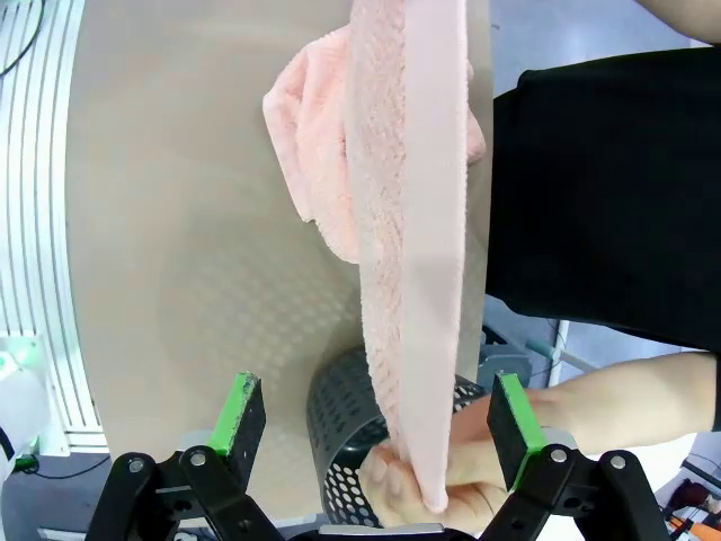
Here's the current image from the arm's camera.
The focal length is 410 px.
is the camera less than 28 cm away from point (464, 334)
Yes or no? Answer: No.
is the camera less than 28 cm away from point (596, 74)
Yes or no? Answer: No.
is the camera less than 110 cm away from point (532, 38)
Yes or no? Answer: No.
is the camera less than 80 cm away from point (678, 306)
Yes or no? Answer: Yes.
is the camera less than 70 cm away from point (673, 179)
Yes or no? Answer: Yes.
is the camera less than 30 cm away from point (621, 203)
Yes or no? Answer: No.
